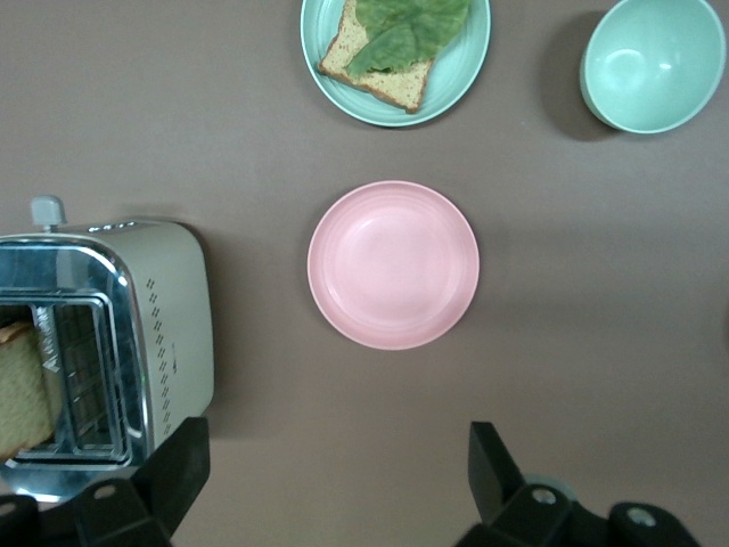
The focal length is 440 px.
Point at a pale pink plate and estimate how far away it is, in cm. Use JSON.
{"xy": [393, 263], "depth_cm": 53.2}
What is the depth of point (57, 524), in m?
0.101
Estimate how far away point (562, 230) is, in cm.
51.9
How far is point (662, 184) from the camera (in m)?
0.505
